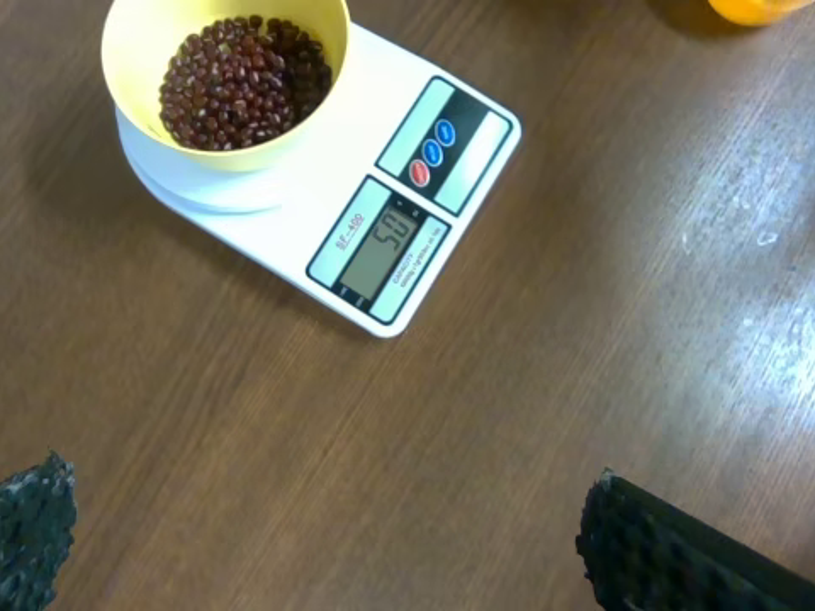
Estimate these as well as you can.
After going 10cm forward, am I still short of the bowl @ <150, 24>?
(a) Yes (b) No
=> (a)
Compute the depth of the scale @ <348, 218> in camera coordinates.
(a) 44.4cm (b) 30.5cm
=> (b)
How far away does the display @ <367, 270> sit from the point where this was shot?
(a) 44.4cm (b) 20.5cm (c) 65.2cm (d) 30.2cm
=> (d)
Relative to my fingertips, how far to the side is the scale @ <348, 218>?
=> Right: 0.7cm
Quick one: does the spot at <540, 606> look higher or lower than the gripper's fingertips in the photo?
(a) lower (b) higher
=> (a)
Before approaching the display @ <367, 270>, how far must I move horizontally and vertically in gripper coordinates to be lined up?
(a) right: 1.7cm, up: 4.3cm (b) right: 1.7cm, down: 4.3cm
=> (b)
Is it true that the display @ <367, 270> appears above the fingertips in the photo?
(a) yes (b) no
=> (a)
